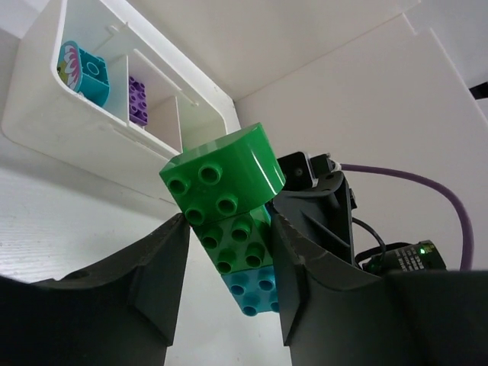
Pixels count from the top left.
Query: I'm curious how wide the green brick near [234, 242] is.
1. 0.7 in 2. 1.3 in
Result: 2.
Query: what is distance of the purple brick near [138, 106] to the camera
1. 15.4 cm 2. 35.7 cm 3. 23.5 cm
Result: 2.
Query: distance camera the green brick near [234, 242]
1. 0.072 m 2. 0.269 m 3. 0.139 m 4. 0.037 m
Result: 3.
